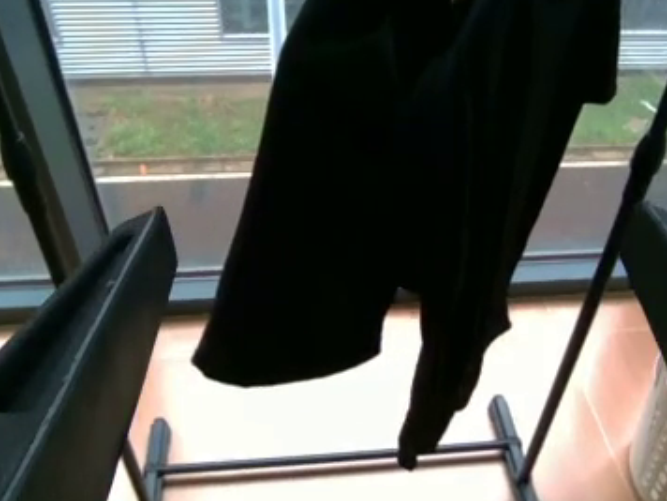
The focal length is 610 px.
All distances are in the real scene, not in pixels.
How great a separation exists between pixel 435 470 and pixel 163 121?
91.9 cm

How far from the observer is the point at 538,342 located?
1.546 meters

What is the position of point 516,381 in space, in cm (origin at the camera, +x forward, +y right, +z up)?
(145.0, 44.3, -31.7)

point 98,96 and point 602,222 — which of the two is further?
point 602,222

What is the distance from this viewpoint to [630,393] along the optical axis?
56.21 inches

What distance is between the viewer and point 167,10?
1092 mm

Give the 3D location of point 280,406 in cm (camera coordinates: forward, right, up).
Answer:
(139.9, -12.0, -35.6)

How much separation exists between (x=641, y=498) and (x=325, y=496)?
0.638 m

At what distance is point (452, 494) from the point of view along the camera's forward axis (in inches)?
48.35

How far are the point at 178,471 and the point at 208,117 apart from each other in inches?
28.79

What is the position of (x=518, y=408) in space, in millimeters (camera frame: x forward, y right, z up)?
(1392, 430, -365)

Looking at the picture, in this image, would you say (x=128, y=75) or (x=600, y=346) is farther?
(x=600, y=346)

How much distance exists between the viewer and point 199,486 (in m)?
1.242

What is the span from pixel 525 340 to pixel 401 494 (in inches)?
21.58

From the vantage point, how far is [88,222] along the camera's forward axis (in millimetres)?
1256

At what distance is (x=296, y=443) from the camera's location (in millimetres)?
1324

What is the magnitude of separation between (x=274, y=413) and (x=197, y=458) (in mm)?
191

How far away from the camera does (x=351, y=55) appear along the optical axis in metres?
0.447

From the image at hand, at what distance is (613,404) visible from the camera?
4.611 feet

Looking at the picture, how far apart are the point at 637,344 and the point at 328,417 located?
0.828 m
